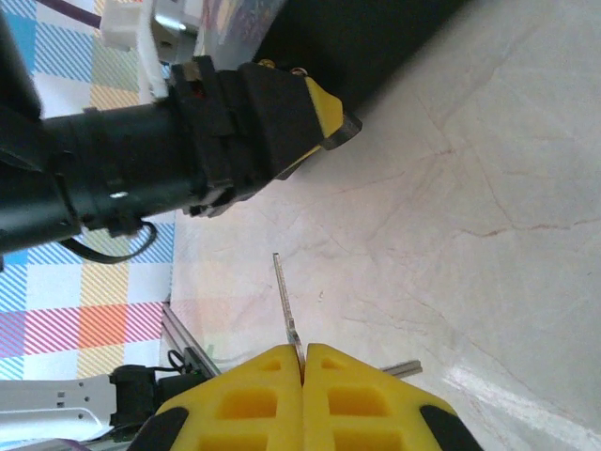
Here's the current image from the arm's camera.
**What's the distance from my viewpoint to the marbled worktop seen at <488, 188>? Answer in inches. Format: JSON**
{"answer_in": 7.5}

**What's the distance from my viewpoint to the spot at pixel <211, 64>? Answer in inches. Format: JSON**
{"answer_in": 6.6}

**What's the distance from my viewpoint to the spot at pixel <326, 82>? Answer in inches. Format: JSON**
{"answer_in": 9.4}

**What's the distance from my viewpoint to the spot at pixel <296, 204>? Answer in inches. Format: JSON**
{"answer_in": 13.9}

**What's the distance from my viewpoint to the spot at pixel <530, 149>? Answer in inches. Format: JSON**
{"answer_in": 6.9}

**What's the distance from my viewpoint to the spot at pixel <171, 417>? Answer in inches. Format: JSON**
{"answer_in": 2.4}

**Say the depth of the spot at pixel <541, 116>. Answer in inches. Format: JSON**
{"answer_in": 6.7}

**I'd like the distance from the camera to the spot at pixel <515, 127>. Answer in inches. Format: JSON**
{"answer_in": 7.1}

